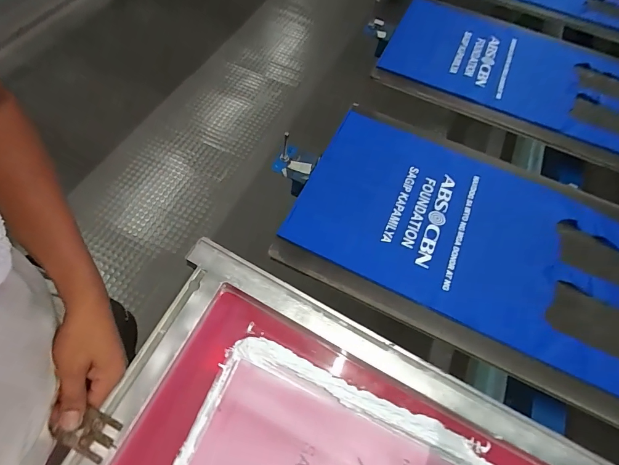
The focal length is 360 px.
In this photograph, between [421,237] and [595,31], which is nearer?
[421,237]

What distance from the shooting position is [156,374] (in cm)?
38.3

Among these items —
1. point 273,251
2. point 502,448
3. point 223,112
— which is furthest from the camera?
point 223,112

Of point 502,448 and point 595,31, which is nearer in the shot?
point 502,448

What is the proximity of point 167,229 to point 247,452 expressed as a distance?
1.233 metres

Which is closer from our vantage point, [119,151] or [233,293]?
[233,293]

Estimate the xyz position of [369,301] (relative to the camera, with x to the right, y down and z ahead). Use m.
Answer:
(0.090, 0.105, 0.561)

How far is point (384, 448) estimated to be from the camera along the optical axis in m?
0.431

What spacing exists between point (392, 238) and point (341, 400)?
0.285m

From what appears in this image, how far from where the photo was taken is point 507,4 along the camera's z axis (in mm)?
1088

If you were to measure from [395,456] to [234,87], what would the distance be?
1919 mm

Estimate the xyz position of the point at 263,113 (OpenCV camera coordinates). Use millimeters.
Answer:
(-252, -645, 1921)

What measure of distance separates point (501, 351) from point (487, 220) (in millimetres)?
224

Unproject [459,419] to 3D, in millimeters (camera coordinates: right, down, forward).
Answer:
(182, 228, 455)

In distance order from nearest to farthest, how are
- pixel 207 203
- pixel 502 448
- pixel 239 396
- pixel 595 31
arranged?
pixel 239 396 → pixel 502 448 → pixel 595 31 → pixel 207 203

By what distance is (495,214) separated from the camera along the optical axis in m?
0.665

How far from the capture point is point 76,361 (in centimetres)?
33.8

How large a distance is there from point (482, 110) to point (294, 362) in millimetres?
684

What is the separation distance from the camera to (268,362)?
0.438m

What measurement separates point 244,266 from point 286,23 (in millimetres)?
2164

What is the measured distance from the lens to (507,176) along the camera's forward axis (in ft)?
2.383

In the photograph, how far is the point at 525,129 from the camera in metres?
0.801

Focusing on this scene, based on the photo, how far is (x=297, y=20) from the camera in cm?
217.8
